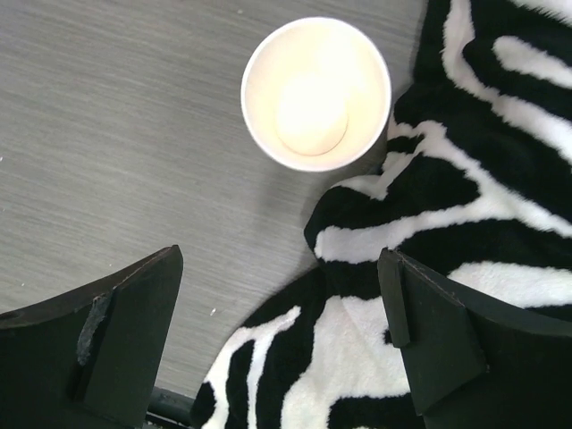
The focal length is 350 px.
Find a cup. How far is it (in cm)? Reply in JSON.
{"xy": [317, 94], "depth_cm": 28.9}
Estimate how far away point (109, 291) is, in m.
0.092
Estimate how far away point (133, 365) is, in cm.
10.4
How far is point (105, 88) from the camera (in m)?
0.322
